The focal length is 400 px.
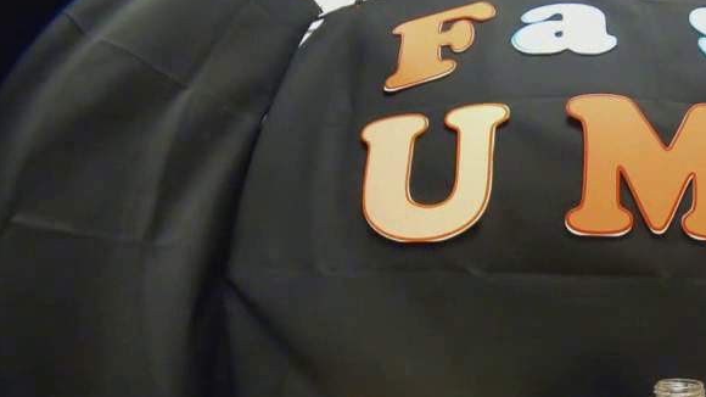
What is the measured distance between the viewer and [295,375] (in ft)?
2.44

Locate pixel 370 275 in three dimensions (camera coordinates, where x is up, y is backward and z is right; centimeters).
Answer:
(-16.4, -72.9, 3.2)

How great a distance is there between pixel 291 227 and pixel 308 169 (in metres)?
0.15

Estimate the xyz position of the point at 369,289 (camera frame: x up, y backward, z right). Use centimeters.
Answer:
(-19.1, -72.1, 2.8)

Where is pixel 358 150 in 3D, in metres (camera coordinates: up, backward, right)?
(0.120, -0.874, 0.007)

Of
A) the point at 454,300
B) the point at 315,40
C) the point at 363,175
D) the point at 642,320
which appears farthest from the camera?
the point at 315,40

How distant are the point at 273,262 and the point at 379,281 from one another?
0.852 ft

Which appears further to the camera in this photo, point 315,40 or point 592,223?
point 315,40

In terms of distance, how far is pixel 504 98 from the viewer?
74.7 centimetres

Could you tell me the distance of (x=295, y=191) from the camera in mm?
890

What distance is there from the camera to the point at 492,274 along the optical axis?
24.15 inches

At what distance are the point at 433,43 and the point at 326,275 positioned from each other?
69.5cm

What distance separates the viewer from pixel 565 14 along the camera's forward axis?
79.7 cm

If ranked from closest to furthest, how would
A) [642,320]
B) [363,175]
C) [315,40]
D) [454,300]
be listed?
1. [642,320]
2. [454,300]
3. [363,175]
4. [315,40]

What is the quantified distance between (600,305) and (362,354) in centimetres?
45.4

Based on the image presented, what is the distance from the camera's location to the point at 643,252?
491mm

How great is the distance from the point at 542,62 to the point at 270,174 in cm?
66.9

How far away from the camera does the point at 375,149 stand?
84.8 centimetres

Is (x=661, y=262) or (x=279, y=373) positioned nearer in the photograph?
(x=661, y=262)

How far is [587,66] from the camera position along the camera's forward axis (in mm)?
682

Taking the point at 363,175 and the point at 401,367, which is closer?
the point at 401,367

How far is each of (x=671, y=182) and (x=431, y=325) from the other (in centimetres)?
52.0

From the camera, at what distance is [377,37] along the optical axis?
3.485 feet
